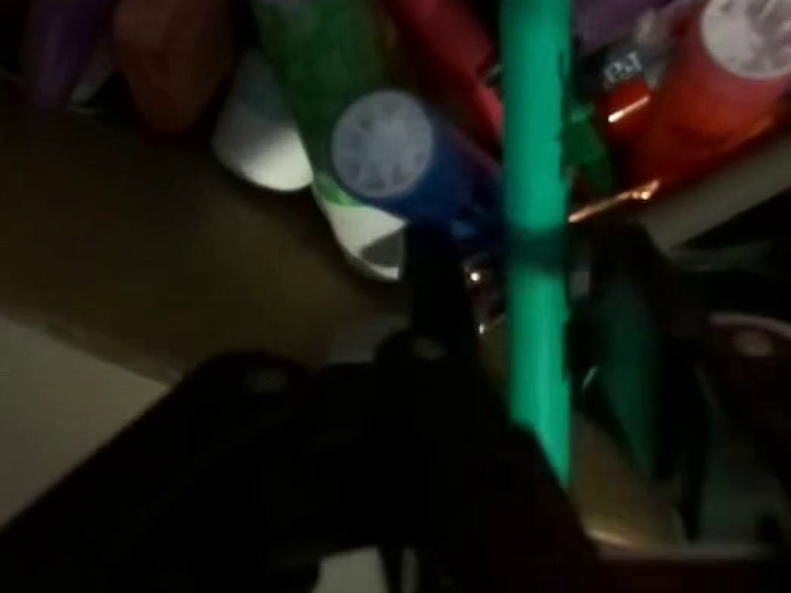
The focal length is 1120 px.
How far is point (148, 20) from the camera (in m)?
0.17
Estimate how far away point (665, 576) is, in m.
0.09
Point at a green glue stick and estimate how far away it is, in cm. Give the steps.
Location: (316, 37)
Endpoints: (284, 97), (387, 61)
Span in pixels = √((387 − 284)² + (97 − 61)²) = 109 px
Actual span ≈ 1.8 cm
Depth = focal length × actual span / span in pixels = 1120 × 1.8 / 109 = 18.5 cm
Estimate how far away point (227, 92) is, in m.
0.21
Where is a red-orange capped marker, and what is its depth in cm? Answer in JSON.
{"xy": [735, 60], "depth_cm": 17.5}
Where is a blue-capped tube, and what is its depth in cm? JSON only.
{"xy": [392, 150], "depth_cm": 16.6}
